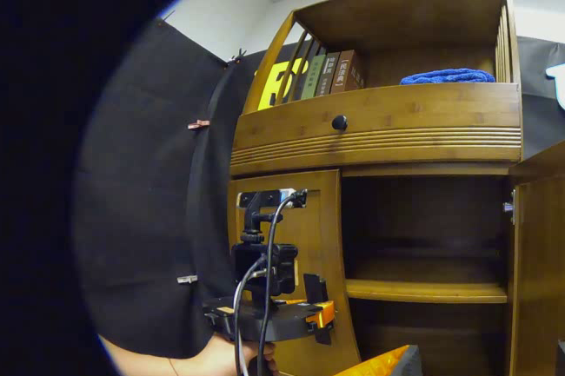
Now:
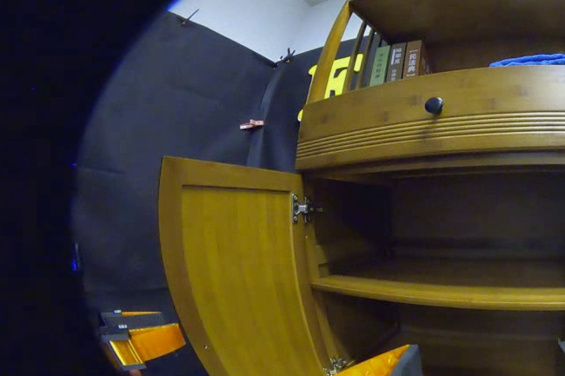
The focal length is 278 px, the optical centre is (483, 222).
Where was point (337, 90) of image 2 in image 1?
[276, 94]
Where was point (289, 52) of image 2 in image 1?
[240, 52]
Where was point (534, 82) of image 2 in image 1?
[428, 100]
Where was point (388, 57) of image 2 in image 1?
[322, 66]
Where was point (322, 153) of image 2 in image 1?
[251, 161]
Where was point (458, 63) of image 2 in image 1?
[387, 71]
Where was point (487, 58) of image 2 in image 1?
[415, 66]
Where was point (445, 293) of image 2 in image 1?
[351, 287]
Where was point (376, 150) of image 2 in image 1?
[294, 161]
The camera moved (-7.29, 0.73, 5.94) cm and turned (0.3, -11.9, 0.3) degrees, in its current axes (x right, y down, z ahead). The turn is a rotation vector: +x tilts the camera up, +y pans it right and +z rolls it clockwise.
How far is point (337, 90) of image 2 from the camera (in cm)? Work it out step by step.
Match in image 1: (276, 94)
Lens distortion: too large to triangulate
Estimated depth ≈ 79.9 cm
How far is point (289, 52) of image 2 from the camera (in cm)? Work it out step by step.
Match in image 1: (240, 52)
Lens distortion: too large to triangulate
Estimated depth ≈ 81.2 cm
